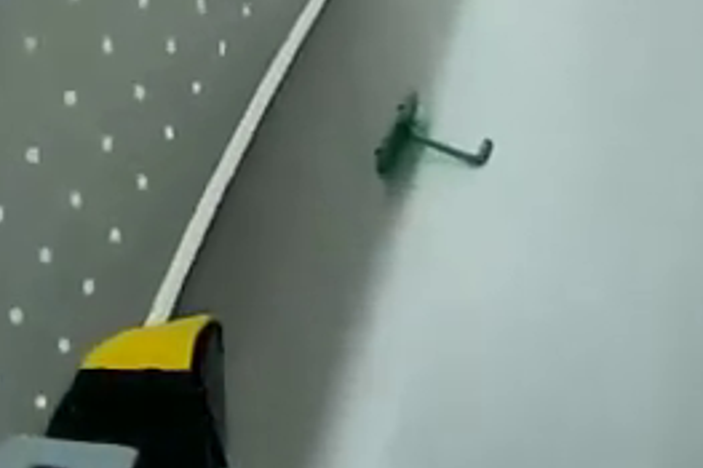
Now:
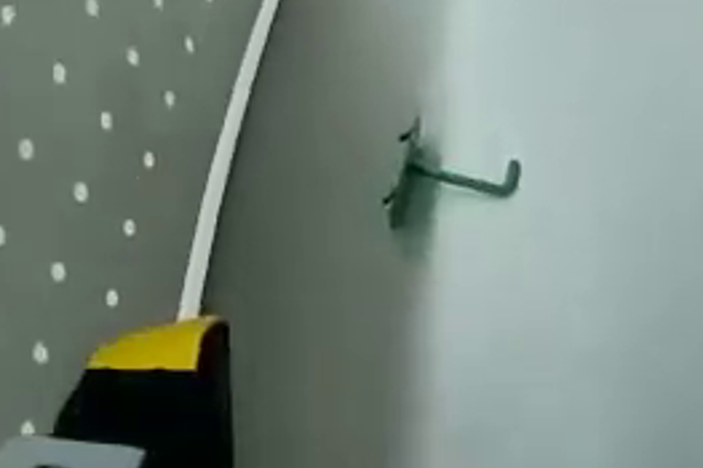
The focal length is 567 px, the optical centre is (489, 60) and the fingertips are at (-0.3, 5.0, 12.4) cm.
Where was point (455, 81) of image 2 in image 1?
[457, 66]
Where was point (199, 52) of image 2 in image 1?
[230, 56]
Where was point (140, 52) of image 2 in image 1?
[178, 44]
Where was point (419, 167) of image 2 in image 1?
[411, 132]
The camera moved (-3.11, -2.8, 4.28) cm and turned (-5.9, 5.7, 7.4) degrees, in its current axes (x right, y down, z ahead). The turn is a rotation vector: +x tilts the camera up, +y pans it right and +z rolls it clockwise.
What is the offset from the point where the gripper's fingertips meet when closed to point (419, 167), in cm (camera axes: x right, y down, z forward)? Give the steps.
Match in image 1: (411, 132)
Lens distortion: small
Without the rotation = (411, 132) rotated by (5.9, -5.7, -7.4) degrees = (360, 87)
Disparity in y = 87 - 167 = -80 px
Pixels from centre = 87 - 60 = 27 px
Depth = (focal length * move down - pixels from centre * move ahead) / disparity = (567 * (-2.8) - 27 * 4.28) / (-80) = (-1587.6 - 115.56) / (-80) = -1703.16 / (-80) = 21.3 cm
Right of the camera = (x - centre x) * depth / focal length = (419 - 489) * 21.3 / 567 = -2.6 cm
Down from the camera = (y - centre y) * depth / focal length = (167 - 60) * 21.3 / 567 = 4.0 cm
From the fingertips = (right, down, depth) - fingertips = (-2.6, 4.0, 21.3) - (-0.3, 5.0, 12.4) = (-2.3, -1.0, 8.9) cm
Between the fingers? no
